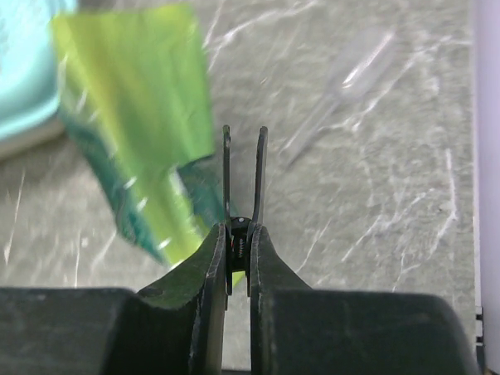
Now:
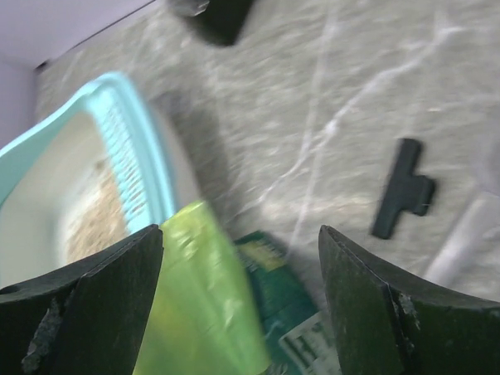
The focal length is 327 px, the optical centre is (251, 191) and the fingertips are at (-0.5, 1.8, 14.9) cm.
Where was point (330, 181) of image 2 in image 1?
[224, 75]
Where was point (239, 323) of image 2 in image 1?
[199, 112]
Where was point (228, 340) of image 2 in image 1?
[187, 125]
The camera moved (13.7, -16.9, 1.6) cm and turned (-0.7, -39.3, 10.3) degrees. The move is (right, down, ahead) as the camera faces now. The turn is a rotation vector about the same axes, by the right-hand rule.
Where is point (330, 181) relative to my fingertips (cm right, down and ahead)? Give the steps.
Same point in image 1: (224, 75)
Lens distortion: small
With the camera's turn undone = (224, 75) rotated by (0.7, 39.3, -10.3) degrees = (447, 34)
Shift in y = 34 − 181 = -147 px
Pixels from centre = 34 − 191 = -157 px
Depth = (focal length × move down − pixels from centre × move ahead) ÷ shift = (327 × (-16.9) − (-157) × 1.6) ÷ (-147) = (-5526.3 − (-251.2)) ÷ (-147) = -5275.1 ÷ (-147) = 35.9 cm
Right of the camera = (x − centre x) × depth ÷ focal length = (330 − 251) × 35.9 ÷ 327 = 8.7 cm
Down from the camera = (y − centre y) × depth ÷ focal length = (181 − 191) × 35.9 ÷ 327 = -1.1 cm
Offset = (right, down, depth) − fingertips = (8.7, -1.1, 35.9) − (-0.5, 1.8, 14.9) = (9.2, -2.9, 21.0) cm
Between the fingers? no
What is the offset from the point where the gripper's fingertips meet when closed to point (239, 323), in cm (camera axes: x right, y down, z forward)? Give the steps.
Same point in image 1: (199, 112)
Lens distortion: small
With the camera's turn undone = (199, 112) rotated by (0.7, 39.3, -10.3) degrees = (423, 87)
Shift in y = 87 − 323 = -236 px
Pixels from centre = 87 − 191 = -104 px
Depth = (focal length × move down − pixels from centre × move ahead) ÷ shift = (327 × (-16.9) − (-104) × 1.6) ÷ (-236) = (-5526.3 − (-166.4)) ÷ (-236) = -5359.9 ÷ (-236) = 22.7 cm
Right of the camera = (x − centre x) × depth ÷ focal length = (239 − 251) × 22.7 ÷ 327 = -0.8 cm
Down from the camera = (y − centre y) × depth ÷ focal length = (323 − 191) × 22.7 ÷ 327 = 9.2 cm
Offset = (right, down, depth) − fingertips = (-0.8, 9.2, 22.7) − (-0.5, 1.8, 14.9) = (-0.3, 7.4, 7.8) cm
Between the fingers? no
